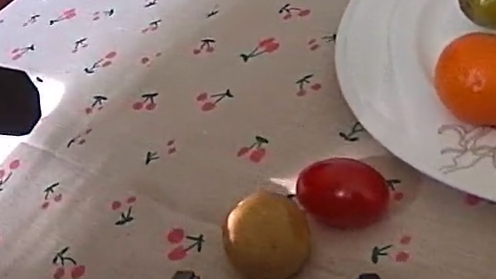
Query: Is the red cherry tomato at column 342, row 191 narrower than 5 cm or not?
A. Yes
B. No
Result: A
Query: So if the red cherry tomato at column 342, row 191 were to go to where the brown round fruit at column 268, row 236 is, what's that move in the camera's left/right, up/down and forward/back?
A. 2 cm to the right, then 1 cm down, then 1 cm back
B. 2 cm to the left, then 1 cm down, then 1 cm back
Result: B
